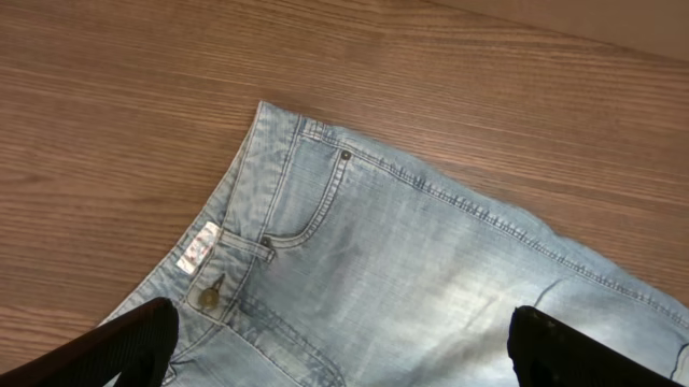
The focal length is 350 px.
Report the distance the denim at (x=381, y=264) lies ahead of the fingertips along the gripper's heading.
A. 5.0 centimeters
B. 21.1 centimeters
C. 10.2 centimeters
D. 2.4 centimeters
B
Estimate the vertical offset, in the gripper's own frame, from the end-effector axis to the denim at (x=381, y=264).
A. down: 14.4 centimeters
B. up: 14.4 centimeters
A
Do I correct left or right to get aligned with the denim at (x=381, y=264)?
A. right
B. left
A
